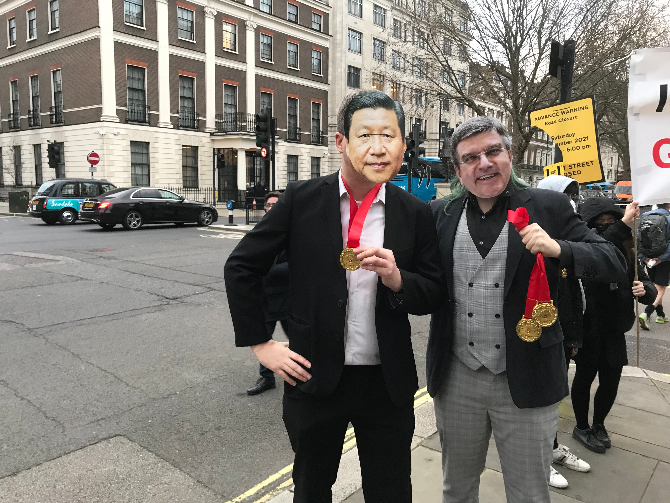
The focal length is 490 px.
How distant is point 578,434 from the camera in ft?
11.0

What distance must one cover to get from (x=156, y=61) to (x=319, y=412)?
29.8 m

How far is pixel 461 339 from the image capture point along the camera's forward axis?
209cm

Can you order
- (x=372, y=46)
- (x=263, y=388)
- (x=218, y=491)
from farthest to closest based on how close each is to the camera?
(x=372, y=46), (x=263, y=388), (x=218, y=491)

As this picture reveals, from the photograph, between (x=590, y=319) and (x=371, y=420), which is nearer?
(x=371, y=420)

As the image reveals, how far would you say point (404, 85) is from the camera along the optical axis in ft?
75.8

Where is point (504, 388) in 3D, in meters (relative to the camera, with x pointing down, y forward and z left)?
(0.56, 2.00, -0.69)

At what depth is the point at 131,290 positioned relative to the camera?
7918mm

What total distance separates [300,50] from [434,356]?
36903mm

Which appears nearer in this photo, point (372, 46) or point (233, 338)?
point (233, 338)

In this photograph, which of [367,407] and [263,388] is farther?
[263,388]

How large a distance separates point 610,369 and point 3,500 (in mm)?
3764

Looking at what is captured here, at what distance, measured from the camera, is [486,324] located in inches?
79.5

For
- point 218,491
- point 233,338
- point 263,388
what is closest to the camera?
point 218,491

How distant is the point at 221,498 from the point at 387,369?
160 centimetres

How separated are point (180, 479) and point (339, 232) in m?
2.07

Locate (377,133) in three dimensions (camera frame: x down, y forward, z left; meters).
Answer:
(-0.43, 1.79, -0.15)

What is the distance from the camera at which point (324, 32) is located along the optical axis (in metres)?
37.6

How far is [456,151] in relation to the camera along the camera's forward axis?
210cm

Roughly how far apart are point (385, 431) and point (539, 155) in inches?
3396

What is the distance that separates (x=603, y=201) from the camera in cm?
332

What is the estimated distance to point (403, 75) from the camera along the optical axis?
28.1 meters

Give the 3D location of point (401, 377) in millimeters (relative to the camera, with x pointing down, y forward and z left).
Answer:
(476, 1854, -253)
